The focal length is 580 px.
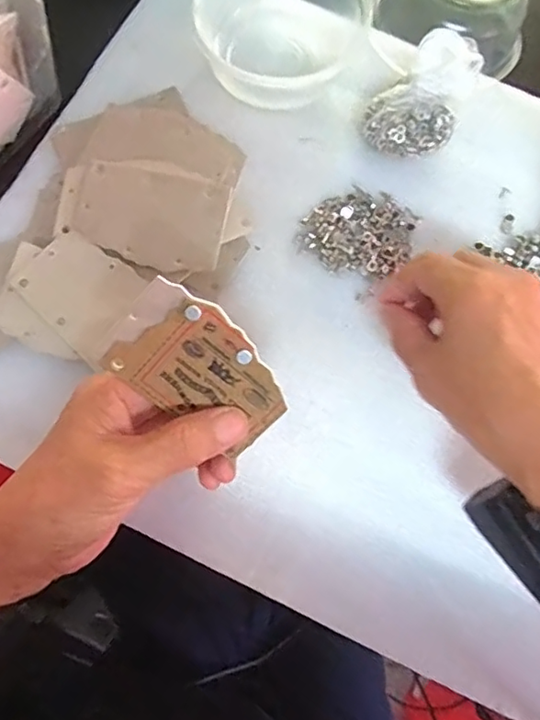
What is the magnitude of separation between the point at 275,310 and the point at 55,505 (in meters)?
0.17

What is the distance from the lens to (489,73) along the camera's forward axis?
41.3 centimetres

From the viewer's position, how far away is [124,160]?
13.47 inches

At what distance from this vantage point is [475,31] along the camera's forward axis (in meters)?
0.39

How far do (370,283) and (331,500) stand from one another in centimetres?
13.3

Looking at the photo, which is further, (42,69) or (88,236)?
(42,69)

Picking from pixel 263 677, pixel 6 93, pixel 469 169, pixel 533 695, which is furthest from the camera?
pixel 263 677

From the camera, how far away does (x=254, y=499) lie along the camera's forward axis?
1.077 feet

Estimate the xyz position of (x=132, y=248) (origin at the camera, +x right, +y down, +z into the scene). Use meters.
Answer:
(-0.079, -0.065, 0.334)

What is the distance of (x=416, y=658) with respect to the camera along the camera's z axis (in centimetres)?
31.1

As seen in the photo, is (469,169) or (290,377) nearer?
(290,377)

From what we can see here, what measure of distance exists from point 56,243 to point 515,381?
0.26 m

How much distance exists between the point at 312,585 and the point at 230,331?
154 millimetres

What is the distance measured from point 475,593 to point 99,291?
0.27 m

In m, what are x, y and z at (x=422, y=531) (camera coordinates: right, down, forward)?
(0.085, 0.095, 0.321)

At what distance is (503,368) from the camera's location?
24.3 centimetres

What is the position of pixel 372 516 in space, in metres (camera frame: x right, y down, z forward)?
(0.058, 0.088, 0.325)

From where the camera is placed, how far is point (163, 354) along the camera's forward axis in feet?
0.86

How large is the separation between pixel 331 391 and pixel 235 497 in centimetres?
8.2

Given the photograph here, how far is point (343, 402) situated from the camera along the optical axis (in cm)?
33.9

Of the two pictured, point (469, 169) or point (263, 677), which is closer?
point (469, 169)

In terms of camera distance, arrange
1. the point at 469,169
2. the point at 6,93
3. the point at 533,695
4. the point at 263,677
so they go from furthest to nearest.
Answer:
the point at 263,677 > the point at 469,169 > the point at 6,93 > the point at 533,695

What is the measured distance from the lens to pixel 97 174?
13.31 inches
